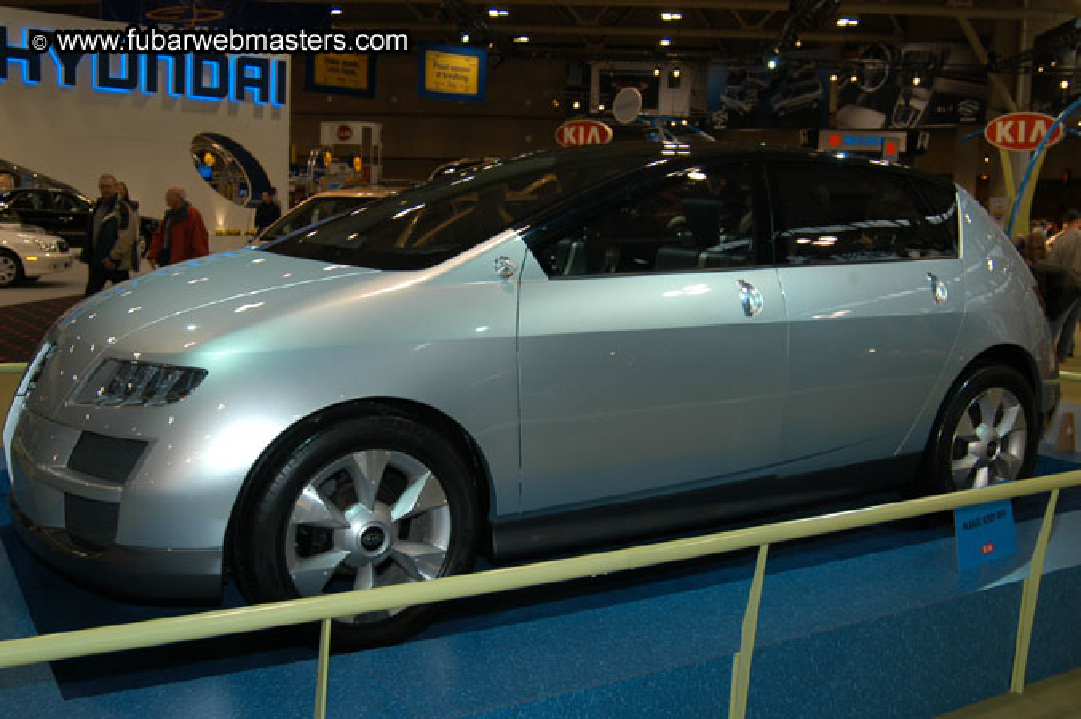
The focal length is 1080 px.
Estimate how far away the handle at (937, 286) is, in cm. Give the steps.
Edge pixels: (930, 273), (940, 304)
Physical size ~ 12.7 cm
Apparent size = sqrt((940 - 930)**2 + (304 - 273)**2) = 33 px
Distance = focal length * physical size / apparent size = 1080 * 12.7 / 33 = 415.6 cm
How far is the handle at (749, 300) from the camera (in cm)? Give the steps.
Edge pixels: (745, 280), (752, 317)
Physical size ~ 12.8 cm
Apparent size = sqrt((752 - 745)**2 + (317 - 280)**2) = 38 px
Distance = focal length * physical size / apparent size = 1080 * 12.8 / 38 = 363.8 cm
